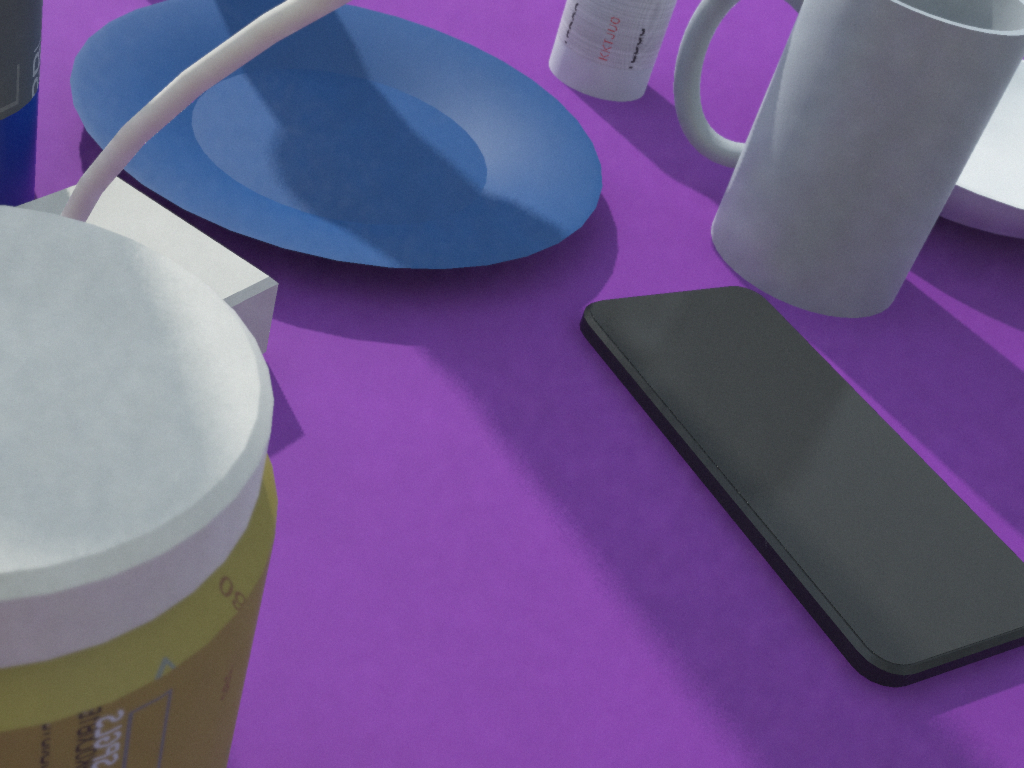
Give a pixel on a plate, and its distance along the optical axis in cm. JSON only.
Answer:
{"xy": [346, 136], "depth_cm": 47.8}

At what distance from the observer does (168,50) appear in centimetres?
47.9

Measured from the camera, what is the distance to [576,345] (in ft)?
1.377

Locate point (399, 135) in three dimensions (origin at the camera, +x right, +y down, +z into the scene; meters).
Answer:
(-0.042, -0.093, 0.489)

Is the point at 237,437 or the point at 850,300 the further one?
the point at 850,300

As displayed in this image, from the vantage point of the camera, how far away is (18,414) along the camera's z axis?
15.3 centimetres

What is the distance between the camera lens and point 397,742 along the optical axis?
28.5 centimetres

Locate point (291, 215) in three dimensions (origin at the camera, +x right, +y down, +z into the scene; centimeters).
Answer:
(-7.0, -5.4, 41.8)

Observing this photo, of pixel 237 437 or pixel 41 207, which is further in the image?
pixel 41 207

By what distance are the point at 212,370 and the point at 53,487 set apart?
0.094 feet

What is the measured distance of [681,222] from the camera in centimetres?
50.2

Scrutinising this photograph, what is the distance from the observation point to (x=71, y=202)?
0.298 metres

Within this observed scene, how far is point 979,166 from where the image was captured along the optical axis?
1.999ft

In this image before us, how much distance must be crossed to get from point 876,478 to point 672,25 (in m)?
0.340

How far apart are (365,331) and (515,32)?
10.05 inches

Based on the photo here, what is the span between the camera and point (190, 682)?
161 millimetres

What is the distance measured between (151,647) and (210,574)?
11mm

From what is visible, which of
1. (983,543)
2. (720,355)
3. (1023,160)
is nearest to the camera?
(983,543)
